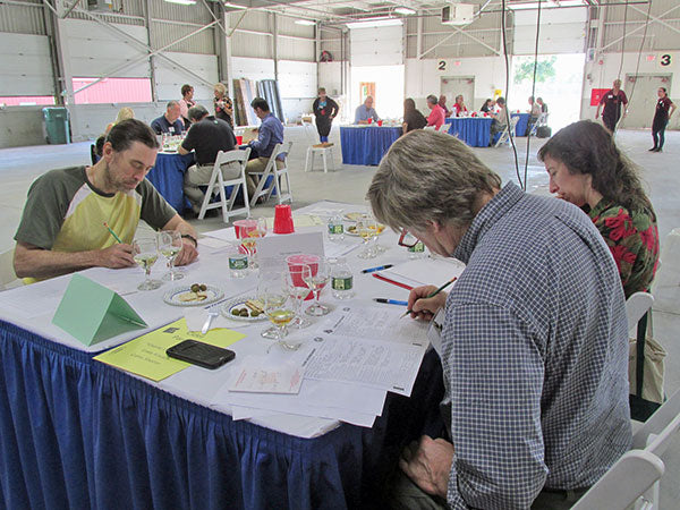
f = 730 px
Prompt: What does the black phone case measure lengthwise?
[1] 0.6 feet
[2] 0.2 feet
[3] 0.4 feet
Response: [3] 0.4 feet

Prompt: Pick the larger object: the yellow paper note or the white plate at (x=187, y=288).
[1] the yellow paper note
[2] the white plate
Response: [1] the yellow paper note

Prompt: Nearer to camera: the yellow paper note, or the white plate at (x=187, y=288)?
[1] the white plate
[2] the yellow paper note
Response: [2] the yellow paper note

Prompt: between the pen at (x=433, y=294) and the white paper on table at (x=366, y=363) which is further from camera
[1] the white paper on table
[2] the pen
Response: [2] the pen

